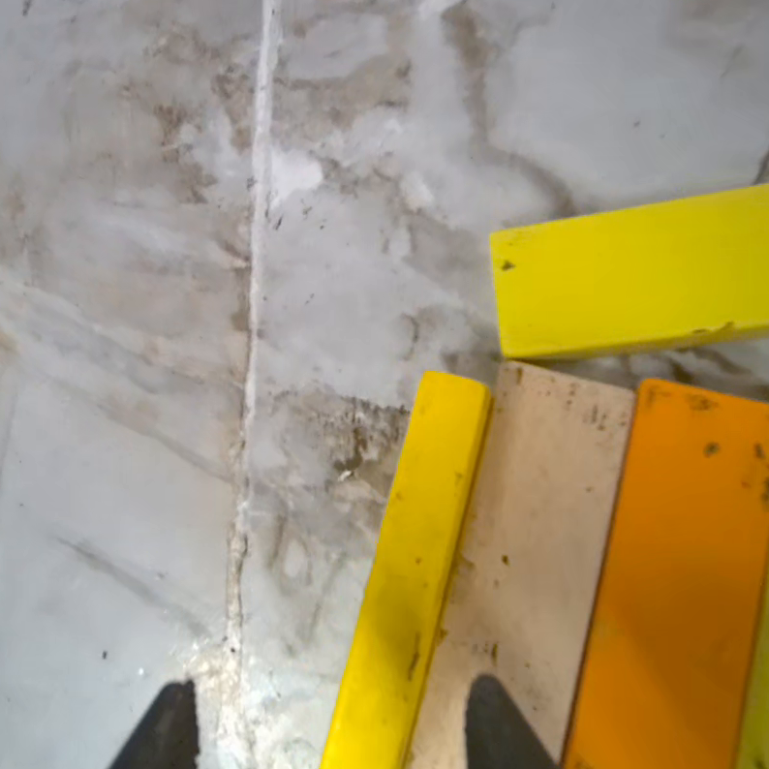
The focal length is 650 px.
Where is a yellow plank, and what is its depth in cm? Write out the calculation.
Location: (393, 637)
Opposite edges: (361, 608), (437, 626)
Apparent span = √((437 − 361)² + (626 − 608)²) = 78 px
True span ≈ 1.6 cm
Depth = focal length × true span ÷ apparent span = 650 × 1.6 ÷ 78 = 13.3 cm
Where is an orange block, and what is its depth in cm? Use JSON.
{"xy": [652, 743], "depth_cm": 13.0}
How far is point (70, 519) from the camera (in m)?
0.190
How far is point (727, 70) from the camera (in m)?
0.163
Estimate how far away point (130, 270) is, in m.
0.202
